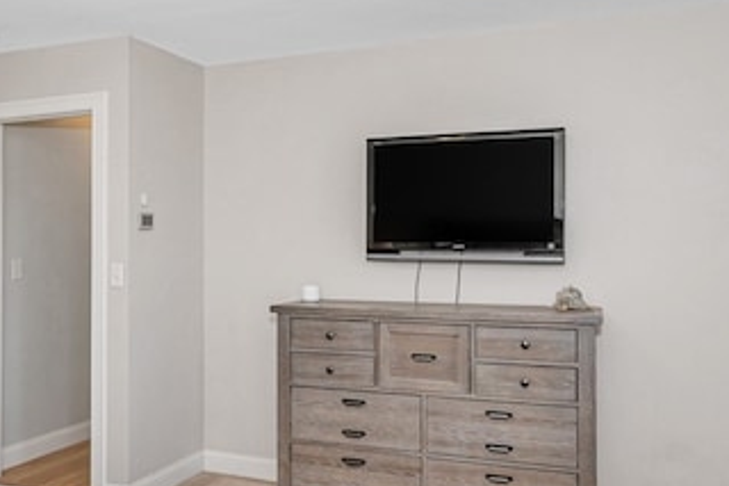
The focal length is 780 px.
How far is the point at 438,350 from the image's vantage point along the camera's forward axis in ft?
11.9

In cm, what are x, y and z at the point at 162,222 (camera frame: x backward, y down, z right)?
(-417, -11, -111)

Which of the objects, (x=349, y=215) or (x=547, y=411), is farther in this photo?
(x=349, y=215)

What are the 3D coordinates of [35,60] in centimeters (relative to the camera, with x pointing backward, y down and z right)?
(-405, -99, -180)

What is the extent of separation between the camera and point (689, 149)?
12.2 ft

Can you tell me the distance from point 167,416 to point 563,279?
222cm

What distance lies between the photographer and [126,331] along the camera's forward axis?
12.7ft

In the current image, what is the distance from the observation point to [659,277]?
12.4ft

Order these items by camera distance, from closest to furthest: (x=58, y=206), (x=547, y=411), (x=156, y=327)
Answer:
(x=547, y=411)
(x=156, y=327)
(x=58, y=206)

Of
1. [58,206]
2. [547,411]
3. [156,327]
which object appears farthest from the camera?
[58,206]

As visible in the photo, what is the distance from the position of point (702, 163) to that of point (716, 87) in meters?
0.34

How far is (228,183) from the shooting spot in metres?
4.52

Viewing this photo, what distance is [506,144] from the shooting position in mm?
3837

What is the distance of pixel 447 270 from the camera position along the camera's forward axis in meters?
4.10

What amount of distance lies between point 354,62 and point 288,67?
40cm

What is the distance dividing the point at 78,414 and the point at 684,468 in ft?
12.4

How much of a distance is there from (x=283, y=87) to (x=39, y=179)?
1.76 m

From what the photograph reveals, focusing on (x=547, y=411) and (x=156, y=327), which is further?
(x=156, y=327)

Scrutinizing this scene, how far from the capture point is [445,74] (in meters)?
4.10

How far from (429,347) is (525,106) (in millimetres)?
1309

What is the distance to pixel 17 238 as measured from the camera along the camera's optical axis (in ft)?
15.2

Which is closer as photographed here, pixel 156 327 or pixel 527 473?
pixel 527 473

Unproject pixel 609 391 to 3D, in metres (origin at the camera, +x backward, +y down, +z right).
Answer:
(-3.85, 0.70, 1.15)
